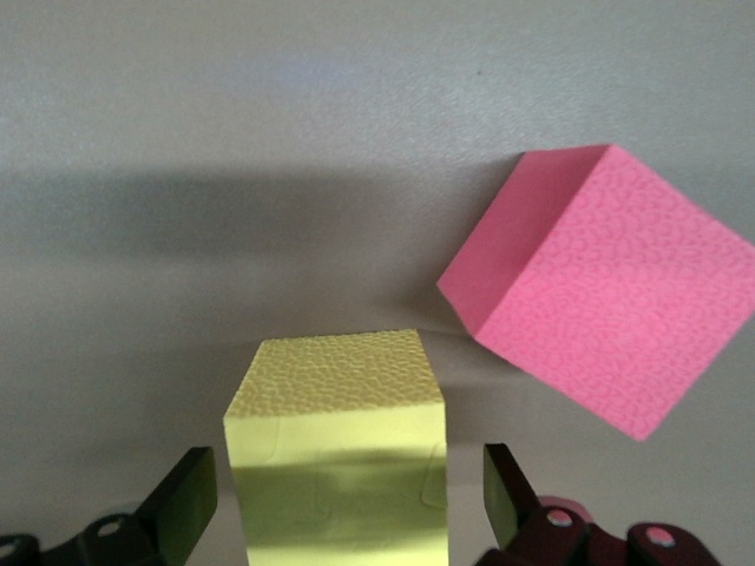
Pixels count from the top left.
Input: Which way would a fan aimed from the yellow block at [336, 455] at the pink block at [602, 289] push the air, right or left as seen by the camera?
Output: Right
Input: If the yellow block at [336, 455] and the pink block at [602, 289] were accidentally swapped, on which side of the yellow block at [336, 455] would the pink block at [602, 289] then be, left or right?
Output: Left
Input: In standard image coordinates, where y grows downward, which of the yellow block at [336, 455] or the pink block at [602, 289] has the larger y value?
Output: The yellow block
